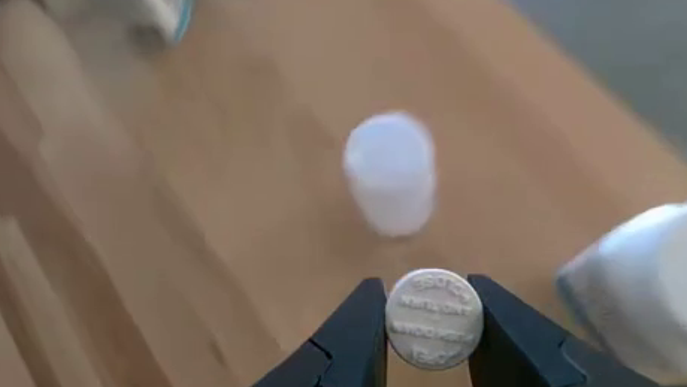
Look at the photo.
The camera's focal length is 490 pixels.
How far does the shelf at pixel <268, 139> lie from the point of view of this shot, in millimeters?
248 millimeters.
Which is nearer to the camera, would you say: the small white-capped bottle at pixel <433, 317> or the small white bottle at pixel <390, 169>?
The small white-capped bottle.
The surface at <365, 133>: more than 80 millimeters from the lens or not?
Yes.
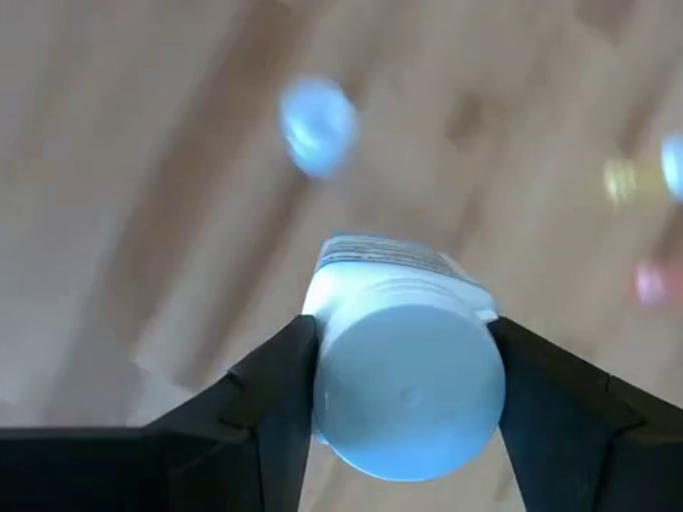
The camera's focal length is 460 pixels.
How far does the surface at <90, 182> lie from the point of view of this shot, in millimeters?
274 millimeters.
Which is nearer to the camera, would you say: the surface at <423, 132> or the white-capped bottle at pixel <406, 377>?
The white-capped bottle at pixel <406, 377>.
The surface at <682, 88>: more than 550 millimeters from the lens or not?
No.
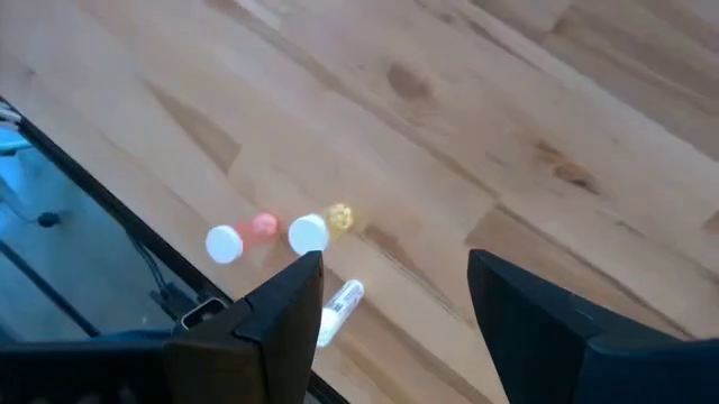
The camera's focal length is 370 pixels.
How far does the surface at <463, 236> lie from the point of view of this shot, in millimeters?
264 millimeters.
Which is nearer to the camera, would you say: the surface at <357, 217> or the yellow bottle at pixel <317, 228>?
The yellow bottle at pixel <317, 228>.
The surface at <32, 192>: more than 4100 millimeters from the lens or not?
No.
